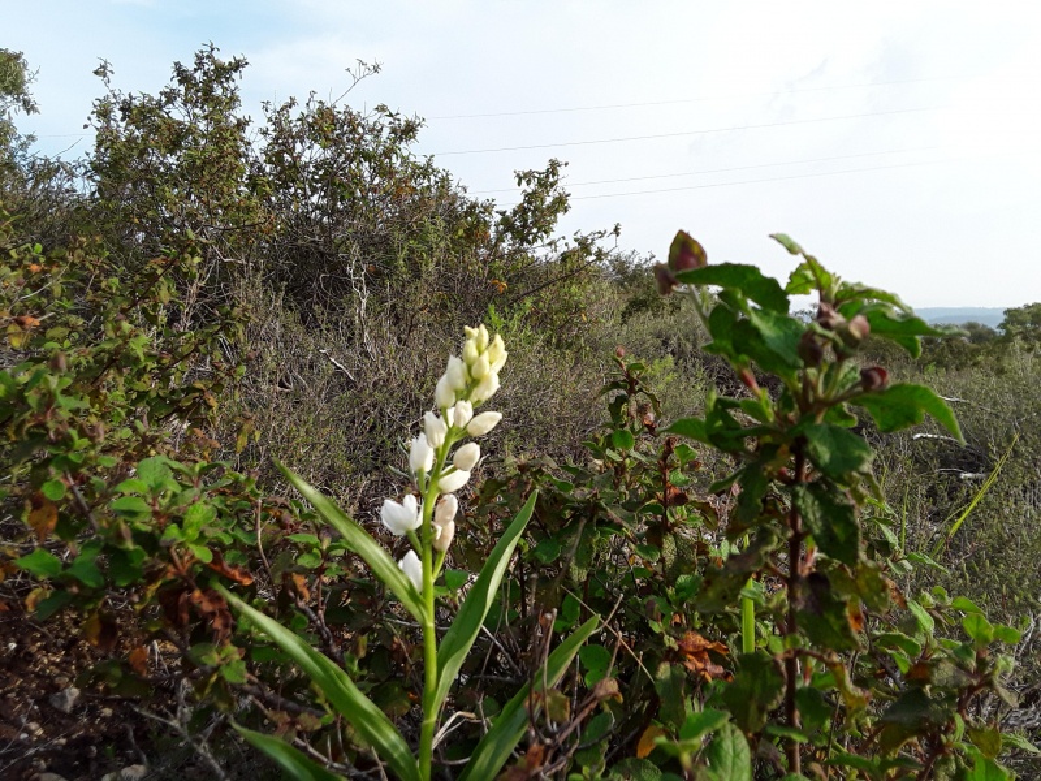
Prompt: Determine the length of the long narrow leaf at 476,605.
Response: I'd guess 3 inches.

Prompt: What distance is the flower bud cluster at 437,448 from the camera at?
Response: It's roughly 13 inches from the lens.

